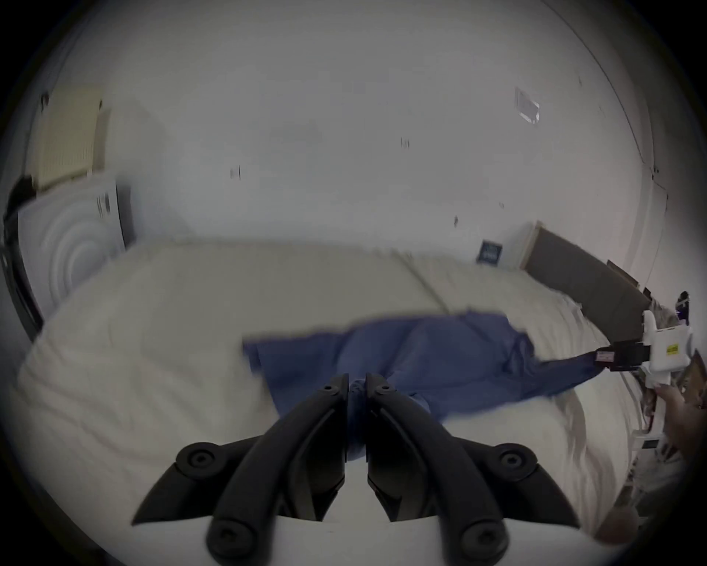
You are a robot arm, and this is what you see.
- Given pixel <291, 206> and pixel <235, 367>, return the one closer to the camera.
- The closer one is pixel <235, 367>.
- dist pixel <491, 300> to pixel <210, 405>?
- Approximately 28.4 in.
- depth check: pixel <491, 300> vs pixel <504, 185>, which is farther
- Farther: pixel <504, 185>
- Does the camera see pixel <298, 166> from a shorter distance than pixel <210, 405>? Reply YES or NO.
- NO.
